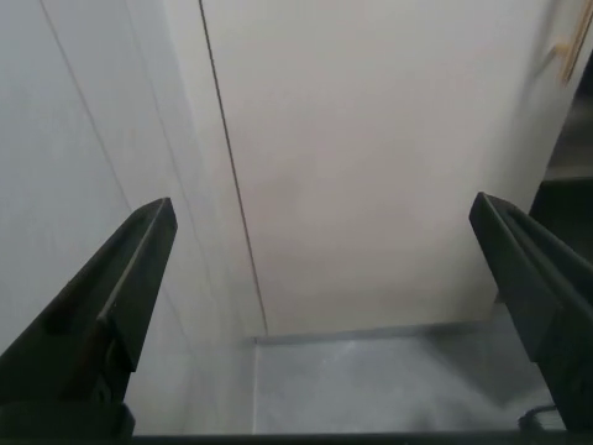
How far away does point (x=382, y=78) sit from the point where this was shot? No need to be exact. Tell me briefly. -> About 17 inches from the camera.
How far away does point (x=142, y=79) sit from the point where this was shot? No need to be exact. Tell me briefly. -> About 13 inches from the camera.
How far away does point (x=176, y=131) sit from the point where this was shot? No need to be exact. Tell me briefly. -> About 16 inches from the camera.
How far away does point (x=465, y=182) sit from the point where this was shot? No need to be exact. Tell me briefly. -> About 21 inches from the camera.
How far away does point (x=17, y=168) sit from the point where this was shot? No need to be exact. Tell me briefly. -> About 7 inches from the camera.
